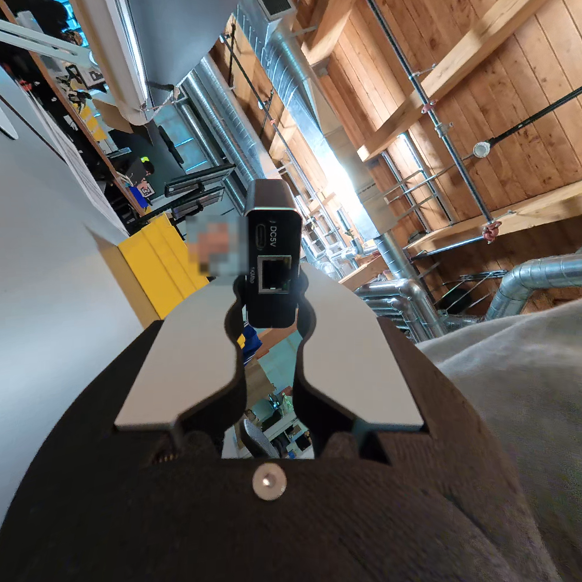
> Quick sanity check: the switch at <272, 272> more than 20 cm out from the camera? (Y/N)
N.
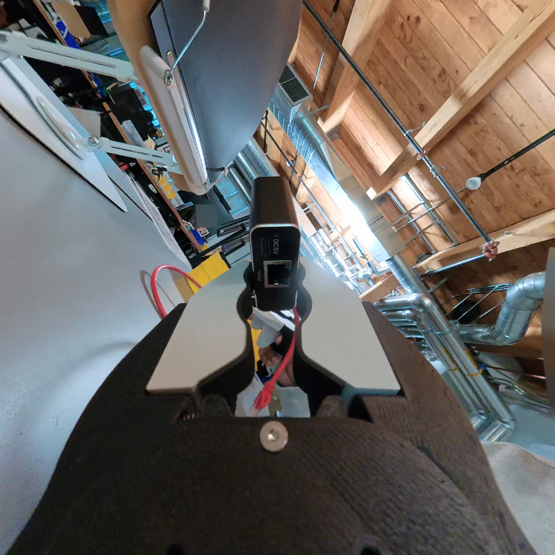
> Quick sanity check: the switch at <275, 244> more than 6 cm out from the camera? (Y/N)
Y.
